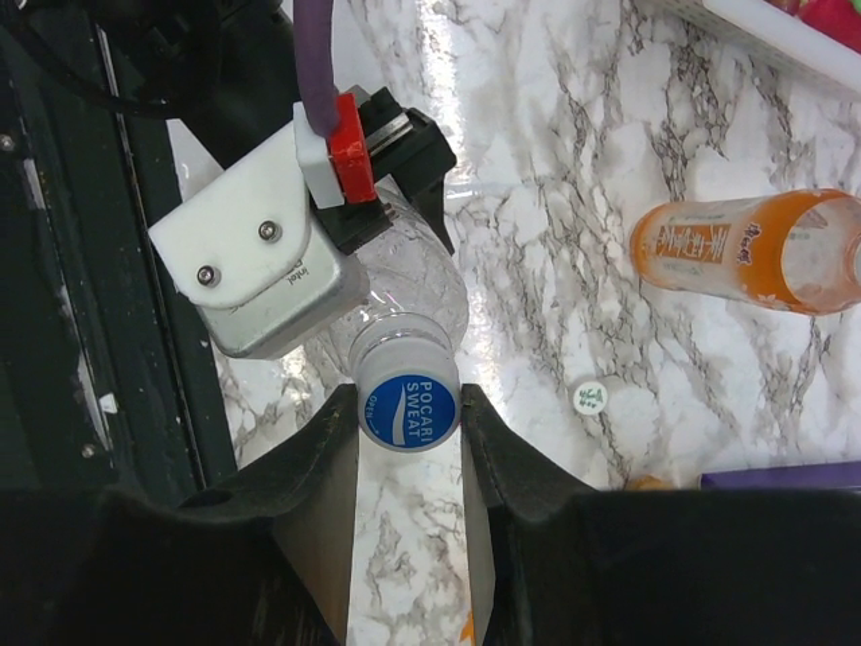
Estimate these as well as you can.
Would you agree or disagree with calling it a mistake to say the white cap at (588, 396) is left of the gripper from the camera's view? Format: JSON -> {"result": "agree"}
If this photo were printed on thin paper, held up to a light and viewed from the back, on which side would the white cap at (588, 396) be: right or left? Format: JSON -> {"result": "left"}
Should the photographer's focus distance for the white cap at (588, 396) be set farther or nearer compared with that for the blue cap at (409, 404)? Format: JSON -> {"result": "farther"}
